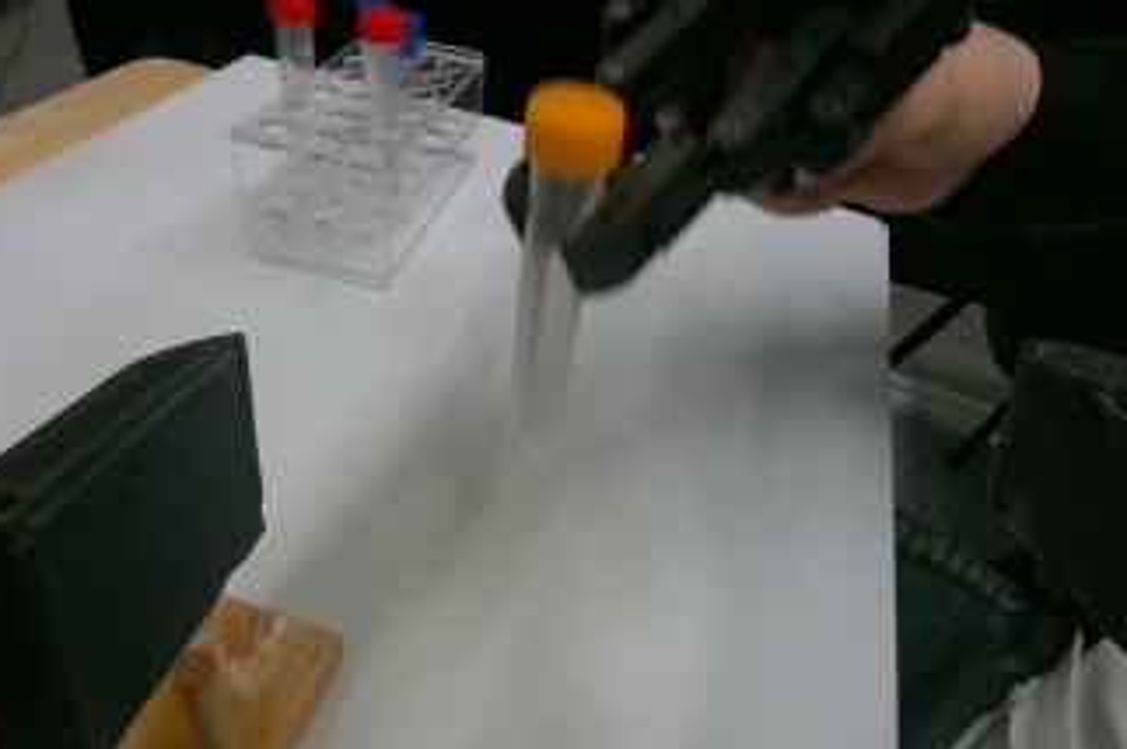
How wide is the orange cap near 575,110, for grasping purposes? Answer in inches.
Just about 0.8 in.

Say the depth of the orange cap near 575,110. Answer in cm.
Its depth is about 15.8 cm.

